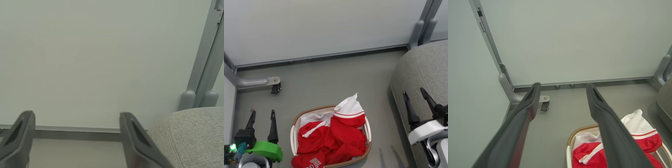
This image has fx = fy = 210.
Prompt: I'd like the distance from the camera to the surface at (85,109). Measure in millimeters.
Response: Somewhere near 692mm.

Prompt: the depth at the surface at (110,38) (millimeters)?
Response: It's about 591mm away.

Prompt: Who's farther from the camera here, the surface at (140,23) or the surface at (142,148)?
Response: The surface at (140,23) is further away.

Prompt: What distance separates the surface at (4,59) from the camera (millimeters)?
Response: Roughly 588mm from the viewpoint.

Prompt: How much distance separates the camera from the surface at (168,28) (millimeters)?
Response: Estimated at 594mm.

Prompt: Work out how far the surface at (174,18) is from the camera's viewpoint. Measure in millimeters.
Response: I'd estimate 585mm.

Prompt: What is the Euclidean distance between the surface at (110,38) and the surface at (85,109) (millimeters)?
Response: About 245mm, straight-line.

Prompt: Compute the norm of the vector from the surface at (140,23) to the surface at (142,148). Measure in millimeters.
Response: About 529mm, straight-line.

